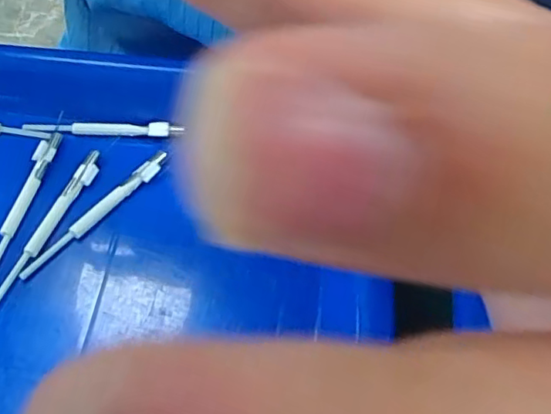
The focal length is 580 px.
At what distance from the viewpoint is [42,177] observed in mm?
221

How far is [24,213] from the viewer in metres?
0.212

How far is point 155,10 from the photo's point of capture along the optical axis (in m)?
0.203

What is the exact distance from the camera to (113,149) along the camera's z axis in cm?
22.9

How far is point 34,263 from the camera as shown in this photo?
202 mm
